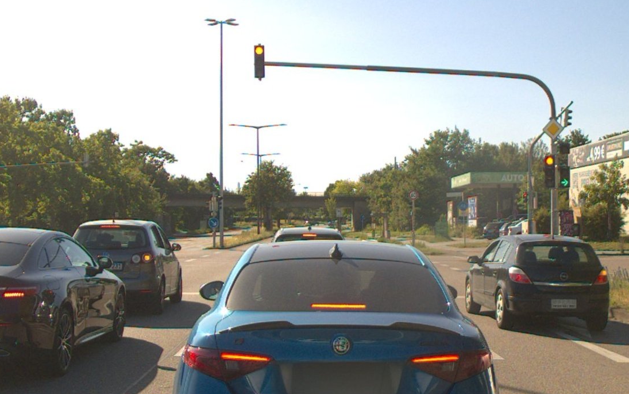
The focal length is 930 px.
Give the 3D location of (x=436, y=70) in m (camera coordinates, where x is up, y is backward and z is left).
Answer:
(3.21, -24.78, -3.25)

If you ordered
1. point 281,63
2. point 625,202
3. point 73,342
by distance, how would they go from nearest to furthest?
1. point 73,342
2. point 281,63
3. point 625,202

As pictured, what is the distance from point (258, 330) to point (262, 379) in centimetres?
25

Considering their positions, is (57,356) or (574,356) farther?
(574,356)

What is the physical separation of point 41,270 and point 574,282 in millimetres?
8207

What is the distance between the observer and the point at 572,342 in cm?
1272

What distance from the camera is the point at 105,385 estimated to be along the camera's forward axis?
885 cm

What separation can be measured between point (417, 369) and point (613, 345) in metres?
8.67

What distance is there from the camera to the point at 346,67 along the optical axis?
2478 centimetres

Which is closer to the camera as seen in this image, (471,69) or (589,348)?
(589,348)

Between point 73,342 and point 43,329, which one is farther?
point 73,342

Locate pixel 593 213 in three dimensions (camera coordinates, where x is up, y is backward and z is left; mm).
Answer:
(-894, -54572, -16551)

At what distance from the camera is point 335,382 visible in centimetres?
468

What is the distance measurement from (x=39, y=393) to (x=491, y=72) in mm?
18477

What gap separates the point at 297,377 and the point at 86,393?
4725 mm

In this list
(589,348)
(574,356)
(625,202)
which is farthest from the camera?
(625,202)

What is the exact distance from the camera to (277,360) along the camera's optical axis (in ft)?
15.0

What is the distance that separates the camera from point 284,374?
459cm

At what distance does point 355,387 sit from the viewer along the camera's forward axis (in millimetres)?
4545

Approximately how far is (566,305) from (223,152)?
4897 cm

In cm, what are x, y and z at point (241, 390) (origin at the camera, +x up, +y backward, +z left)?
(-91, -455, 36)

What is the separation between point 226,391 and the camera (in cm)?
459

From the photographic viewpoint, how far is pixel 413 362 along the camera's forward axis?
4.50 meters
